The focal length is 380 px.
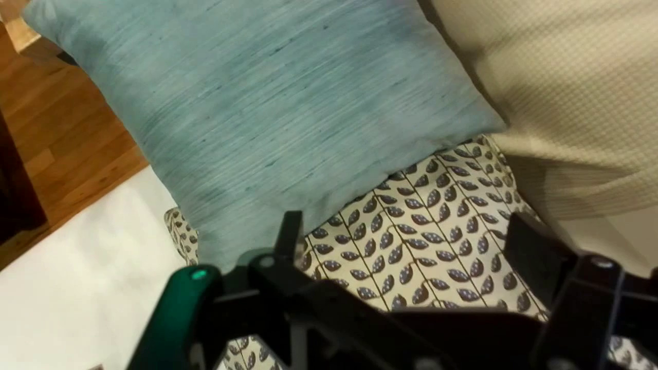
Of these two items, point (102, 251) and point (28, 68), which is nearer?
point (102, 251)

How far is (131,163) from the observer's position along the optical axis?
1.17 meters

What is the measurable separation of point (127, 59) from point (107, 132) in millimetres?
1013

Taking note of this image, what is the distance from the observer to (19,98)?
1301 millimetres

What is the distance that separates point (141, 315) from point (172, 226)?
0.572 ft

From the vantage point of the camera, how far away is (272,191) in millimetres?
350

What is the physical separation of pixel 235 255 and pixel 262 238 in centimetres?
3.3

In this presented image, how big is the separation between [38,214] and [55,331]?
0.78m

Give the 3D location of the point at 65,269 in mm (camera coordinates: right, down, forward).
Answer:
(-439, 136, 621)

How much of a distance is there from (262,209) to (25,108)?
1.38 meters

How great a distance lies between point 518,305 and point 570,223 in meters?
0.20

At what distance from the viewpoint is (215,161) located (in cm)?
34.9

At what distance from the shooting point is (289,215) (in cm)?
15.1

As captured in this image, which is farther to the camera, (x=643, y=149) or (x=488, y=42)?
(x=488, y=42)

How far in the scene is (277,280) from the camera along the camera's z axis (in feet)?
0.34

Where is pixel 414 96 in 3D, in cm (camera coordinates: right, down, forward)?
(8.0, -8.7, 36.5)

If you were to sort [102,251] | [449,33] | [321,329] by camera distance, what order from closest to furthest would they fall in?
[321,329], [449,33], [102,251]

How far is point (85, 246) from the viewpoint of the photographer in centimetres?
62.1

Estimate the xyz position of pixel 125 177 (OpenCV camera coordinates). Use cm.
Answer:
(-63.7, -3.0, 116.6)

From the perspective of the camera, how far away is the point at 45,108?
1270mm

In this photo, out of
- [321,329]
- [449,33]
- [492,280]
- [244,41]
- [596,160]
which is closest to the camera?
[321,329]

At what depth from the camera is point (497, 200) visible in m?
0.41

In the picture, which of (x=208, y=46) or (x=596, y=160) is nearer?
(x=208, y=46)
